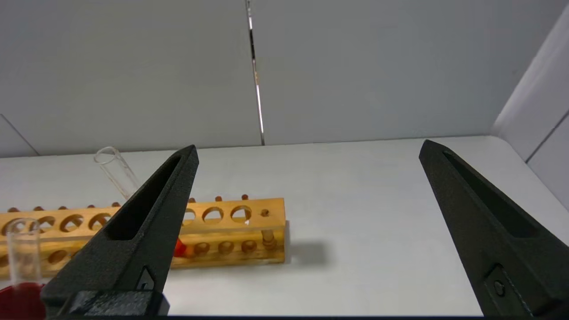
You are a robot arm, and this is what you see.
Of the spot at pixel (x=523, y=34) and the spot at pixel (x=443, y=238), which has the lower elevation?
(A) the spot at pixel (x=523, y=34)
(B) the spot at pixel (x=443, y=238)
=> (B)
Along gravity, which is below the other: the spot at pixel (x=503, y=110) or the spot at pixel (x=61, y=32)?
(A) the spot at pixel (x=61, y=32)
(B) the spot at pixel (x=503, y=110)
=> (B)
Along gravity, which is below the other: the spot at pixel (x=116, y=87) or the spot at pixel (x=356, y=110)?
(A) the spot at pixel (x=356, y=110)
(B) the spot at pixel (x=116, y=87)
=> (A)
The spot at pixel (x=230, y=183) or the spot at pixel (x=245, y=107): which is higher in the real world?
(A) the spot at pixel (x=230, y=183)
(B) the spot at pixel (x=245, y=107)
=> (B)
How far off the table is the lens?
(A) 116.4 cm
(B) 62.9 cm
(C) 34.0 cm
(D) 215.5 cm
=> (C)
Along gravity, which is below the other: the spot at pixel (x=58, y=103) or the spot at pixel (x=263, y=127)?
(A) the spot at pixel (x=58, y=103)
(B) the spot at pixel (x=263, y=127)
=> (B)
